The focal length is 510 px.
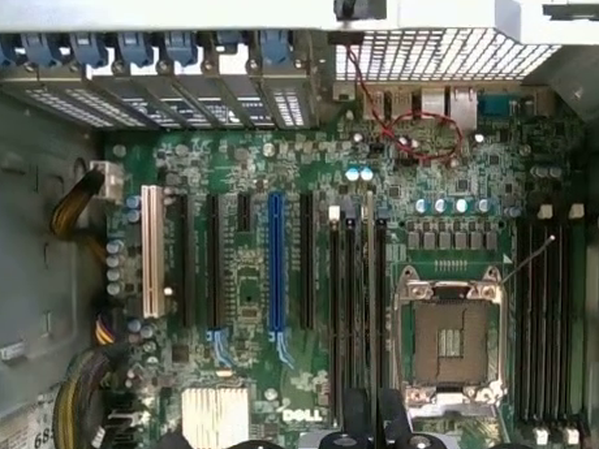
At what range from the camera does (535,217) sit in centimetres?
33.3

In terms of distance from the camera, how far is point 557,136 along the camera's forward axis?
13.33 inches

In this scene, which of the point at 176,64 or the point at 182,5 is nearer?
the point at 182,5

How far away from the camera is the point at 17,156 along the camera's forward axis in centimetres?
27.7

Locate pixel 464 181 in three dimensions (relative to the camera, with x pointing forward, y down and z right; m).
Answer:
(0.341, -0.029, 0.111)

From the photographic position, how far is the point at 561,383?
1.082ft

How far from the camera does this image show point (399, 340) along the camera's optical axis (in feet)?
1.110

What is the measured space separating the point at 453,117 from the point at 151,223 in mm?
203

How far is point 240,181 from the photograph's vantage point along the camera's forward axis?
0.352 m

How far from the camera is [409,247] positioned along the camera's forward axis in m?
0.338

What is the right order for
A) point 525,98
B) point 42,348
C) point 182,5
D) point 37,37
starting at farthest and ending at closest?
point 525,98
point 42,348
point 37,37
point 182,5

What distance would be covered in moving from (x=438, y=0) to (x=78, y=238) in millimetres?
249

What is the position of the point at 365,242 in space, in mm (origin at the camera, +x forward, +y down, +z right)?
(342, 12, 44)

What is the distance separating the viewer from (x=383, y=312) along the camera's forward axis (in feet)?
1.115

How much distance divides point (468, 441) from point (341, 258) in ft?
0.499

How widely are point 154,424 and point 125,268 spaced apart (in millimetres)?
109

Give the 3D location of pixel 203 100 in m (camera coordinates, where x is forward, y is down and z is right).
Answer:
(0.286, -0.066, -0.051)

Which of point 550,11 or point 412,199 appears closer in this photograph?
point 550,11

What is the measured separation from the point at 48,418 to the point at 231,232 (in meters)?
0.156

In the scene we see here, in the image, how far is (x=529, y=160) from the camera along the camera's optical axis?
13.35 inches

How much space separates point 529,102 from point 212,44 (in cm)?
21.2

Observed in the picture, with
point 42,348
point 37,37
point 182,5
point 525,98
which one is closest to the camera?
point 182,5
